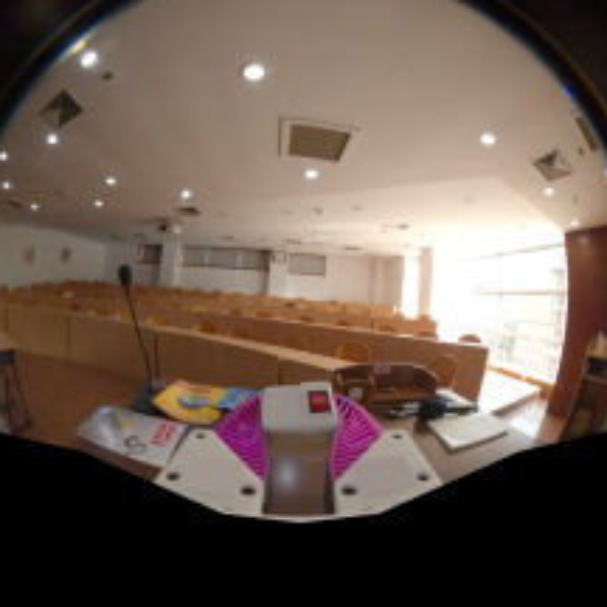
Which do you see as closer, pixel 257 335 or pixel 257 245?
pixel 257 335

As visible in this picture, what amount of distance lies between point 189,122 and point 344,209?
2.422 metres

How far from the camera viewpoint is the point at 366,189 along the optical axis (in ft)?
7.935

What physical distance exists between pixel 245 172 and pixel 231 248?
6.037m

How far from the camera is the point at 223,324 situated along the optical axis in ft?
12.146

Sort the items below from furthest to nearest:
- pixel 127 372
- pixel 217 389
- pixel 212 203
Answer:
1. pixel 212 203
2. pixel 127 372
3. pixel 217 389

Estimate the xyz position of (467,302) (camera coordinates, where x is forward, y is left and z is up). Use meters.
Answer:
(4.975, -3.973, 0.019)

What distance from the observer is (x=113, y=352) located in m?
2.535

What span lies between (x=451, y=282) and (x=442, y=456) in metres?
6.128

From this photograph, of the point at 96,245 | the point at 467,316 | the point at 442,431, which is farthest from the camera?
the point at 96,245

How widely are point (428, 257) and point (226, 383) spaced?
5464 millimetres

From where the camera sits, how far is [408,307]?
6.649 m

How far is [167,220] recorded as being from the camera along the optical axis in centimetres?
388.7

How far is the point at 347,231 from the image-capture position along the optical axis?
456.8 cm

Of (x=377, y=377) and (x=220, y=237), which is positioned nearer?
(x=377, y=377)

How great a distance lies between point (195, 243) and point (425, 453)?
25.407ft

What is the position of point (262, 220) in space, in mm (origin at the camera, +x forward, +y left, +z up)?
(4076, 707, 1441)

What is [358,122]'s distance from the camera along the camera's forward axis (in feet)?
3.959

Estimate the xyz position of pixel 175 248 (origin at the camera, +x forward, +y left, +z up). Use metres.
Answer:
(7.376, 4.317, 1.841)

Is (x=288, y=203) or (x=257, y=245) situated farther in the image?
(x=257, y=245)

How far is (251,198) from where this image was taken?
2.933 m

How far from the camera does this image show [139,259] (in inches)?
276.20

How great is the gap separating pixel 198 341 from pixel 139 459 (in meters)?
2.324
